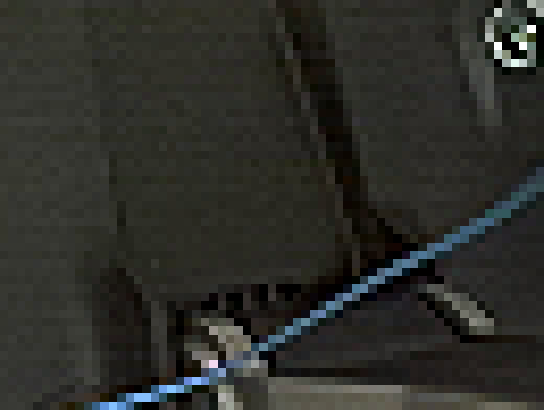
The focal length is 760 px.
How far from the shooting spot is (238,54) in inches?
22.91

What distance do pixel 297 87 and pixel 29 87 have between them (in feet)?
0.737

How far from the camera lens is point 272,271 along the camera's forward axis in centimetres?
53.5

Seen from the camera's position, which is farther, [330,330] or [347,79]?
[347,79]

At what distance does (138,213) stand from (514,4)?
0.383 metres

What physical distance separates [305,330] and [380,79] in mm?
254

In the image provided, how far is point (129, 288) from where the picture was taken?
16.91 inches

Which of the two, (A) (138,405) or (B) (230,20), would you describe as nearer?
(A) (138,405)

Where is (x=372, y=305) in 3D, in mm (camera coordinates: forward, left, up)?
(452, -55, -57)

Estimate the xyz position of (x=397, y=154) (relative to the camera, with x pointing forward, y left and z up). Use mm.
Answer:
(586, -89, 38)

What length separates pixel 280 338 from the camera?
388 millimetres

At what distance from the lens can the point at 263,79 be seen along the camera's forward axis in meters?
0.586

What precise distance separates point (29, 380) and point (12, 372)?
0.034 ft

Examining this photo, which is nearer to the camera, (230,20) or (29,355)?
(29,355)

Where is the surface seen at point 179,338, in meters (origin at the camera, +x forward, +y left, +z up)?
(0.404, 0.050, -0.071)

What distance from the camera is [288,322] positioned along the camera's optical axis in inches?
18.78

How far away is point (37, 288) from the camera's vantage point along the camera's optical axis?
421mm

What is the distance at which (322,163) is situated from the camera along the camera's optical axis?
58.4 centimetres

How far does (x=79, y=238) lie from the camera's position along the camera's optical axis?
439 mm

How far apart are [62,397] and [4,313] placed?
5.7cm

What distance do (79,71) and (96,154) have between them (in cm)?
5.6
